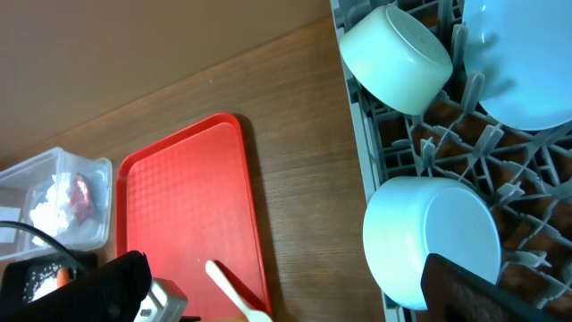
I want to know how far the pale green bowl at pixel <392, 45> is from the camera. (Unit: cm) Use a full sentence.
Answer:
From where the picture was taken, the pale green bowl at pixel <392, 45> is about 25.5 centimetres away.
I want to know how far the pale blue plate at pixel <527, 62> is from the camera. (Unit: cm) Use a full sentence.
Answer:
From where the picture was taken, the pale blue plate at pixel <527, 62> is about 26.5 centimetres away.
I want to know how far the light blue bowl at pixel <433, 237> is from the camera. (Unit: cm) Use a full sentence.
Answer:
From where the picture was taken, the light blue bowl at pixel <433, 237> is about 21.0 centimetres away.
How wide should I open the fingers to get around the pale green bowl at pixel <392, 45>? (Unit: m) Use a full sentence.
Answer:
Edge to edge, the pale green bowl at pixel <392, 45> spans 0.104 metres.
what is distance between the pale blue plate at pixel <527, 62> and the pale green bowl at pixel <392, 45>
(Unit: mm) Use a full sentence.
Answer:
The direct distance between the pale blue plate at pixel <527, 62> and the pale green bowl at pixel <392, 45> works out to 130 millimetres.
